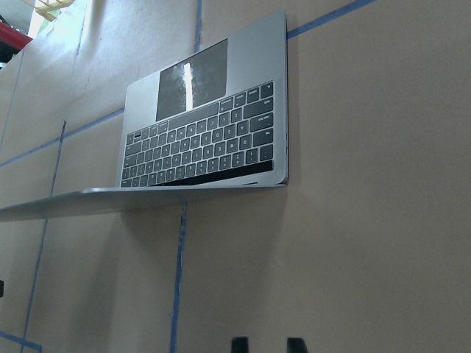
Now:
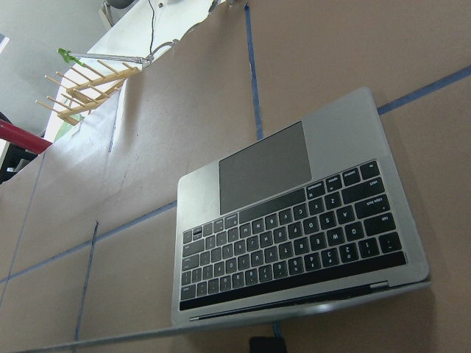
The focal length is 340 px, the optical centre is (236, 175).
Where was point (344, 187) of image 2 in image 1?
[246, 103]
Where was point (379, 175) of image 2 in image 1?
[272, 95]
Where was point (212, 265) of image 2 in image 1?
[145, 163]
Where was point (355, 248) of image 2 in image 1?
[243, 156]
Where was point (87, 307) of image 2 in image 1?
[55, 194]
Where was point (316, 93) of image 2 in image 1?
[247, 10]
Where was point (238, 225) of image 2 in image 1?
[167, 131]
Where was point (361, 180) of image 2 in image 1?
[259, 99]
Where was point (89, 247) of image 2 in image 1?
[58, 143]
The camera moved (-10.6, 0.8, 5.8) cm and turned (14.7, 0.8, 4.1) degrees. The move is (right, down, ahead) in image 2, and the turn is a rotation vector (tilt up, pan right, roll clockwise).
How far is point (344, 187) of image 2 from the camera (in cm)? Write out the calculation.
In image 1: (246, 103)
Lens distortion: small
Corrected for the turn = (246, 103) rotated by (-14.7, -0.8, -4.1) degrees = (239, 191)
Disparity in x = 239 - 344 = -105 px
Pixels from centre = 239 - 236 = 3 px
Depth = (focal length × move right - pixels from centre × move ahead) / disparity = (340 × (-10.6) - 3 × 5.8) / (-105) = (-3604 - 17.4) / (-105) = -3621.4 / (-105) = 34.5 cm
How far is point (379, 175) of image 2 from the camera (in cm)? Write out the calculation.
In image 1: (272, 95)
Lens distortion: small
Corrected for the turn = (272, 95) rotated by (-14.7, -0.8, -4.1) degrees = (264, 182)
Disparity in x = 264 - 379 = -115 px
Pixels from centre = 264 - 236 = 28 px
Depth = (focal length × move right - pixels from centre × move ahead) / disparity = (340 × (-10.6) - 28 × 5.8) / (-115) = (-3604 - 162.4) / (-115) = -3766.4 / (-115) = 32.8 cm
